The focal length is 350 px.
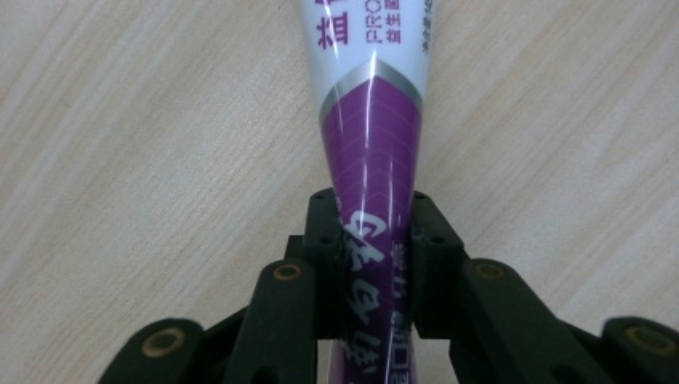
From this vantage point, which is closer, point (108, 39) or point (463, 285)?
point (463, 285)

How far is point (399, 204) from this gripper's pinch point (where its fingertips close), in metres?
0.034

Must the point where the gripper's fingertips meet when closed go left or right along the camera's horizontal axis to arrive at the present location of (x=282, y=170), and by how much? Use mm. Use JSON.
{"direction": "left", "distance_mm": 28}

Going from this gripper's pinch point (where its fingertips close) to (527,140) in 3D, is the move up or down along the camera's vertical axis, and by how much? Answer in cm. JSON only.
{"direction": "up", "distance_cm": 2.4}

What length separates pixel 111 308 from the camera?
11.8 centimetres

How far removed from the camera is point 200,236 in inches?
4.55

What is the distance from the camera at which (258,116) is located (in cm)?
11.2

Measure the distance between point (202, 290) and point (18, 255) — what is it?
64mm

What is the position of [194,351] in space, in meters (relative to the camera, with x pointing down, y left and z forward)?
(0.025, 0.022, 0.053)

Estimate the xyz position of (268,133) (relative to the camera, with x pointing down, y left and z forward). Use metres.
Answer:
(-0.019, 0.023, 0.113)

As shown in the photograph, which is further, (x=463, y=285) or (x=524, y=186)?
(x=524, y=186)

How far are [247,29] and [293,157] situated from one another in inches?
1.70

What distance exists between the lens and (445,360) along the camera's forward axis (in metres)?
0.109

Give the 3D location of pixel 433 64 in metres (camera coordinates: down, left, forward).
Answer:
(-0.040, -0.029, 0.109)

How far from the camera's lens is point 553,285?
113 millimetres

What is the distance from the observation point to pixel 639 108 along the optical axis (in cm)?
10.8

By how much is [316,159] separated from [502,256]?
6.8cm

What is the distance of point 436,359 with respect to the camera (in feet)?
0.359

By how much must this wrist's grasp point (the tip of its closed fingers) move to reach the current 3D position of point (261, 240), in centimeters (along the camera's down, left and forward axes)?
(0.9, 3.5, 0.2)

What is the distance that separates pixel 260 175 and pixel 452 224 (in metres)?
0.065

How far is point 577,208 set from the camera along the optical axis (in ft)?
0.365

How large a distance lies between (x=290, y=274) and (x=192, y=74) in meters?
0.079

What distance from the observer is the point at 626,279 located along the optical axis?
112 millimetres

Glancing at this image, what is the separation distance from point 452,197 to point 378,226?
44 millimetres
